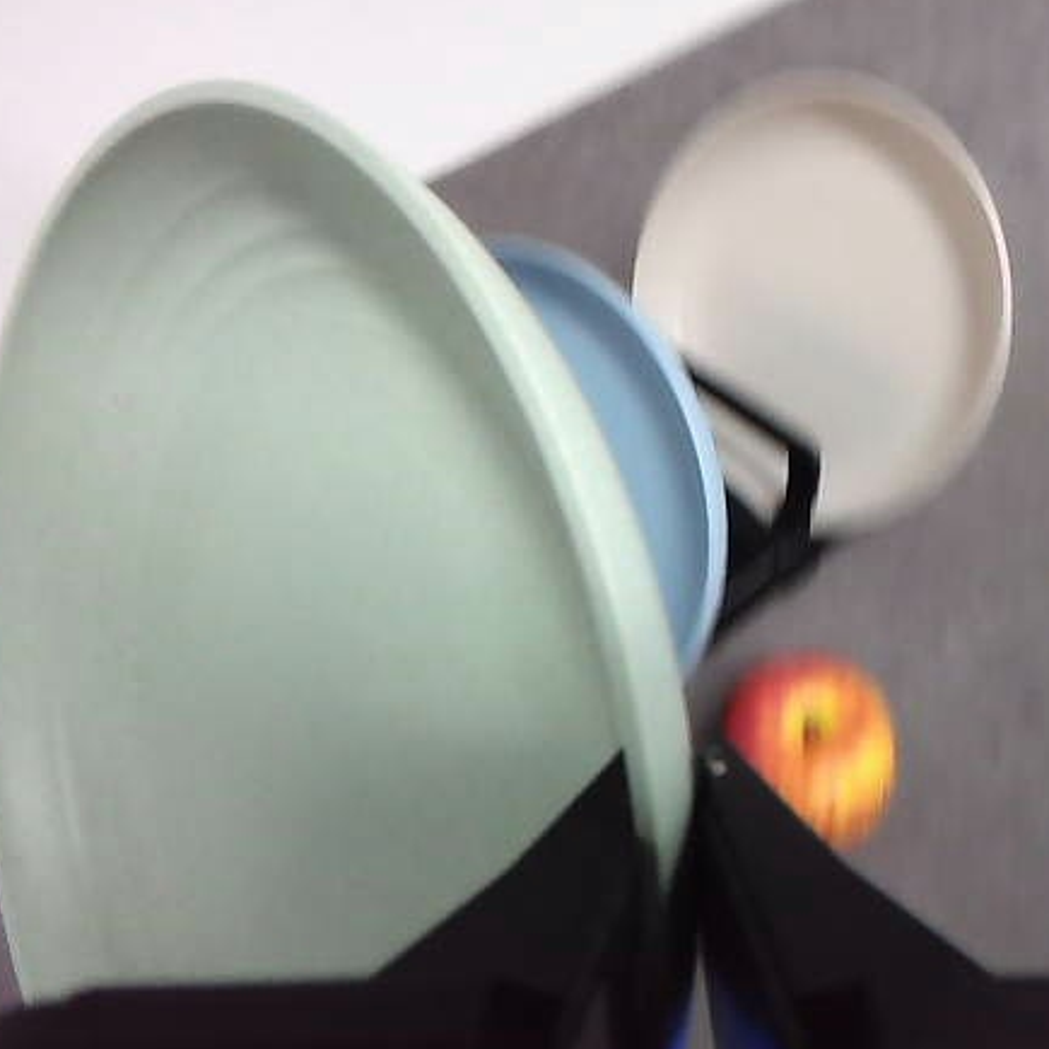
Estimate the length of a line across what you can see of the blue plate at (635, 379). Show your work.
Physical span ≈ 13.6 cm
Edges: (561, 250), (720, 594)
Apparent span = √((720 - 561)² + (594 - 250)²) = 379 px
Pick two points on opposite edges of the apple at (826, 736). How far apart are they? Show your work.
Physical span ≈ 6.9 cm
Edges: (758, 667), (889, 799)
Apparent span = √((889 - 758)² + (799 - 667)²) = 186 px
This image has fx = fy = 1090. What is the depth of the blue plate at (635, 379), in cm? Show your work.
Distance = focal length × physical span / apparent span = 1090 × 13.6 / 379 = 39.1 cm
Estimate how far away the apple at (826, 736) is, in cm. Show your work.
Distance = focal length × physical span / apparent span = 1090 × 6.9 / 186 = 40.4 cm
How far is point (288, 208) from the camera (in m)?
0.17
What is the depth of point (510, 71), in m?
0.76
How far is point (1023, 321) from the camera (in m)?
0.63
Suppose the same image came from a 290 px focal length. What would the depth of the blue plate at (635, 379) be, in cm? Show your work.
Distance = focal length × physical span / apparent span = 290 × 13.6 / 379 = 10.4 cm
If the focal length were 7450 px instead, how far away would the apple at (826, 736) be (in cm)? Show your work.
Distance = focal length × physical span / apparent span = 7450 × 6.9 / 186 = 276.4 cm
